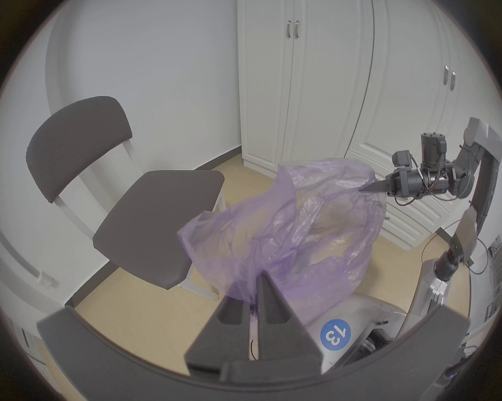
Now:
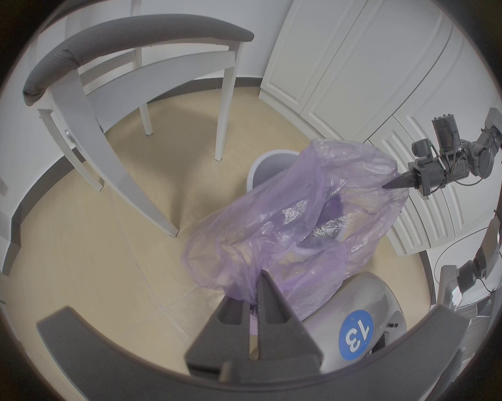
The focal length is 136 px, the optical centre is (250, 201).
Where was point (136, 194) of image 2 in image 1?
[200, 289]
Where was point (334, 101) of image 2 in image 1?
[300, 156]
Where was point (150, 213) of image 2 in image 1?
[206, 293]
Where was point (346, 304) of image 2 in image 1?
[324, 317]
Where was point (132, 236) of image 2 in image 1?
[188, 305]
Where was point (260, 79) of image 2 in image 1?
[240, 146]
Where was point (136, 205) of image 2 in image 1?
[201, 293]
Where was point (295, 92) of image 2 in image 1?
[269, 157]
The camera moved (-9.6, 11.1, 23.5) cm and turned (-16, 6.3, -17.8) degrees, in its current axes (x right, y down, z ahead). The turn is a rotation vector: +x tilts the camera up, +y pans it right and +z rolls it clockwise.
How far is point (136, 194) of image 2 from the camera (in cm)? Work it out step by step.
Match in image 1: (200, 289)
Lens distortion: too large to triangulate
Estimated depth ~ 15.5 cm
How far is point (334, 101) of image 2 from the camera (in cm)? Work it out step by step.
Match in image 1: (300, 156)
Lens distortion: too large to triangulate
Estimated depth ~ 55.0 cm
